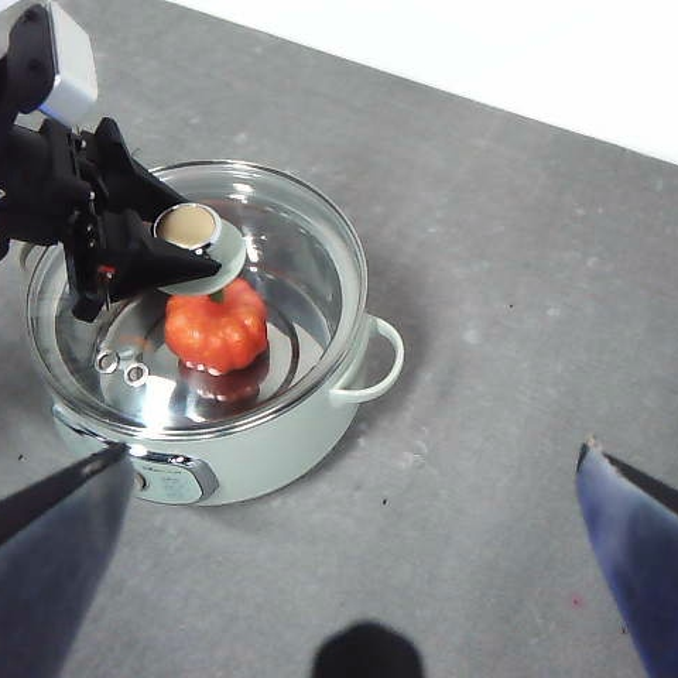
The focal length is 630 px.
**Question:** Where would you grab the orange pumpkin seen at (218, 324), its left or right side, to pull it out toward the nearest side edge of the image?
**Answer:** left

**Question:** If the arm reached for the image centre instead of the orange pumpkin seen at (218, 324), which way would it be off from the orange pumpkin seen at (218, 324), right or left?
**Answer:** right

